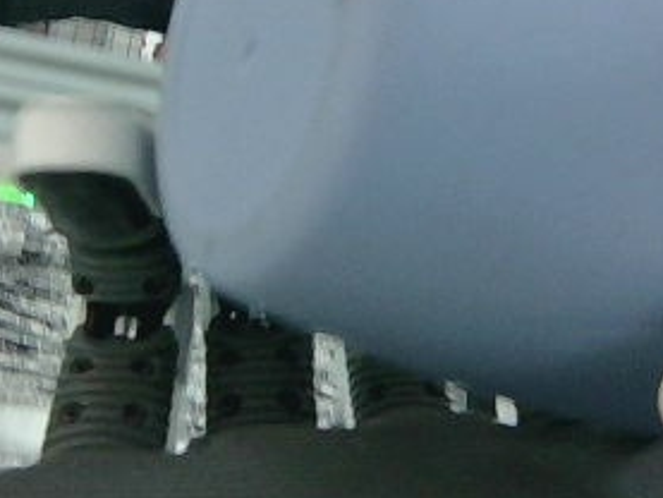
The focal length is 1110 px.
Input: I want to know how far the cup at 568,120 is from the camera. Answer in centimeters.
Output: 17.5 centimetres.
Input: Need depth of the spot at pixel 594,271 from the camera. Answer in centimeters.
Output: 18.2 centimetres.
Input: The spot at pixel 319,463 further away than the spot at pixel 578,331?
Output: Nope.
